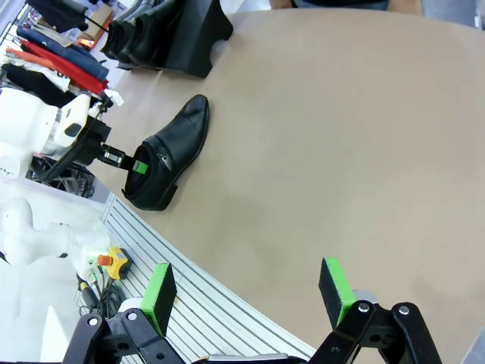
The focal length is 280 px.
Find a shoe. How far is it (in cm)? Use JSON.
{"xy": [169, 151], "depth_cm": 53.2}
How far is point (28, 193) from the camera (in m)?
1.49
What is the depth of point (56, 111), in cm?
38.2
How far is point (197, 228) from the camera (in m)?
0.52
